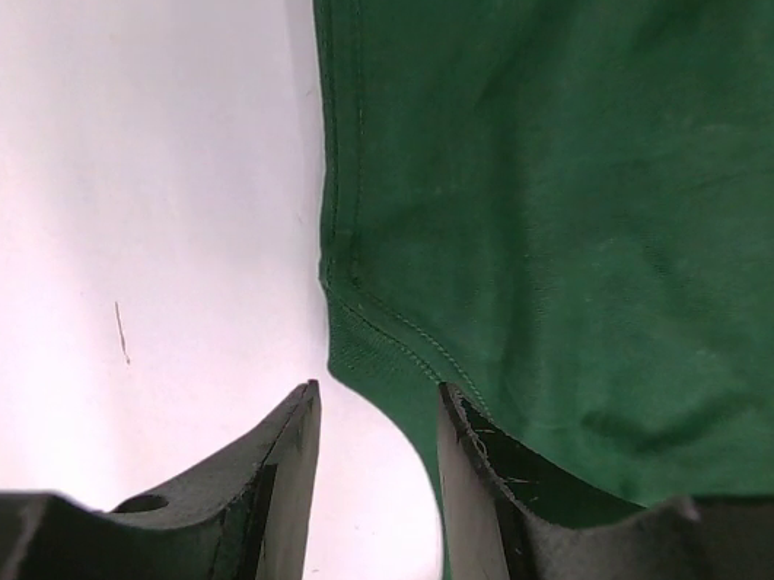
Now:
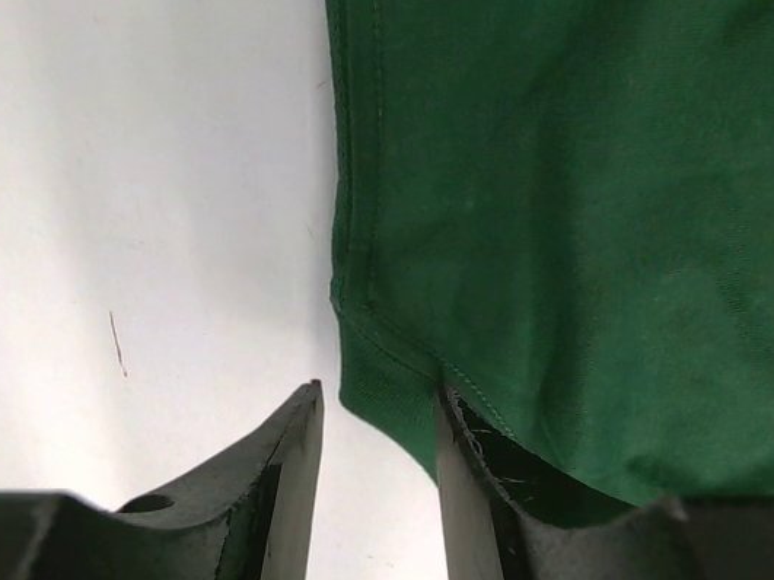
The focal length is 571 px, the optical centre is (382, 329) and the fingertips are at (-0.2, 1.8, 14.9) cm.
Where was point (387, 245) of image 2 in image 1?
[368, 229]
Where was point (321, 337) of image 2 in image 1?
[309, 312]
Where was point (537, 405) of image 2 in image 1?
[501, 367]
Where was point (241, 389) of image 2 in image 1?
[237, 369]
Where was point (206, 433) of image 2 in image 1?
[204, 415]
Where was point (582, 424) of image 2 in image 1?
[538, 377]
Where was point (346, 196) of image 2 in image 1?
[332, 186]
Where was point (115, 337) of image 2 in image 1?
[120, 325]
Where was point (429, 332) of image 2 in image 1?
[407, 305]
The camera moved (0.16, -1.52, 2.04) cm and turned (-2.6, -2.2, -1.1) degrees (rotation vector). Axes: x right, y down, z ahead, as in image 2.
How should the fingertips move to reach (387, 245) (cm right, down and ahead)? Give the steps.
In image 1: (368, 229)
Lens distortion: small
Without the rotation = (368, 229) rotated by (2.6, 2.2, 1.1) degrees = (392, 202)
Parallax in y = 202 − 245 = -43 px
Pixels from centre = 202 − 329 = -127 px
Depth = (focal length × move down − pixels from centre × move ahead) / parallax = (571 × (-1.52) − (-127) × 2.04) / (-43) = (-867.92 − (-259.08)) / (-43) = -608.84 / (-43) = 14.2 cm
Right of the camera = (x − centre x) × depth / focal length = (387 − 382) × 14.2 / 571 = 0.1 cm
Down from the camera = (y − centre y) × depth / focal length = (245 − 329) × 14.2 / 571 = -2.1 cm
Offset = (right, down, depth) − fingertips = (0.1, -2.1, 14.2) − (-0.2, 1.8, 14.9) = (0.3, -3.9, -0.7) cm
Would the fingertips close on that exact spot? no
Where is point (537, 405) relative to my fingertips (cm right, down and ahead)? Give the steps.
In image 1: (501, 367)
Lens distortion: small
Without the rotation = (501, 367) rotated by (2.6, 2.2, 1.1) degrees = (523, 344)
Parallax in y = 344 − 405 = -61 px
Pixels from centre = 344 − 329 = 15 px
Depth = (focal length × move down − pixels from centre × move ahead) / parallax = (571 × (-1.52) − 15 × 2.04) / (-61) = (-867.92 − 30.6) / (-61) = -898.52 / (-61) = 14.7 cm
Right of the camera = (x − centre x) × depth / focal length = (537 − 382) × 14.7 / 571 = 4.0 cm
Down from the camera = (y − centre y) × depth / focal length = (405 − 329) × 14.7 / 571 = 2.0 cm
Offset = (right, down, depth) − fingertips = (4.0, 2.0, 14.7) − (-0.2, 1.8, 14.9) = (4.2, 0.2, -0.2) cm
Would the fingertips close on that exact spot? maybe
